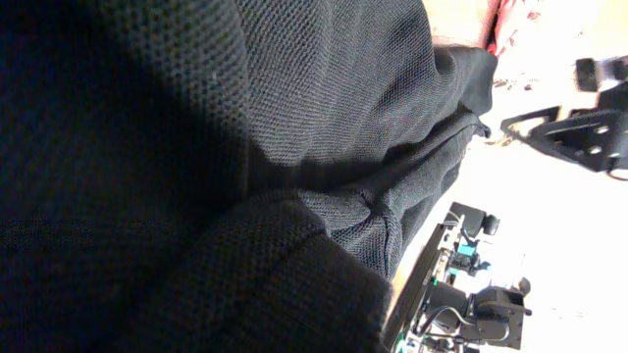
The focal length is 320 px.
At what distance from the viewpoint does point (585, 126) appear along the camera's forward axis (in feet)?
1.082

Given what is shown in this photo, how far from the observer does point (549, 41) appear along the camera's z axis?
52.7 cm

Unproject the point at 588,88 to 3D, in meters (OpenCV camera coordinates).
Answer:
(0.317, -0.103, 0.368)

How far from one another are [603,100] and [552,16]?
236mm

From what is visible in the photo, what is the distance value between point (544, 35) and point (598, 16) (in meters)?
0.123

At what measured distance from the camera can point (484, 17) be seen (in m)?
0.367

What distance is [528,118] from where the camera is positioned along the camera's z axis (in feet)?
1.364

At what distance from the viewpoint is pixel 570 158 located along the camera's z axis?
1.123 feet

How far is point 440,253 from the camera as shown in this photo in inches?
23.69

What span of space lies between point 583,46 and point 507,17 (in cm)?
26.2

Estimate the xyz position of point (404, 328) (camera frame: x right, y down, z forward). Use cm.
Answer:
(12.7, 22.0, 45.9)

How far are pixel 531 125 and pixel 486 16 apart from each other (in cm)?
14.9

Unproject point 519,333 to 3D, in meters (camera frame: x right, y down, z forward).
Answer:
(0.294, 0.228, 0.457)

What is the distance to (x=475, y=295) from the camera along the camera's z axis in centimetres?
51.8

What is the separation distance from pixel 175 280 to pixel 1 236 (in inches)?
0.97

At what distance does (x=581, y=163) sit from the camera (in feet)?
1.102

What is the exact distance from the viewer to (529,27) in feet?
1.566
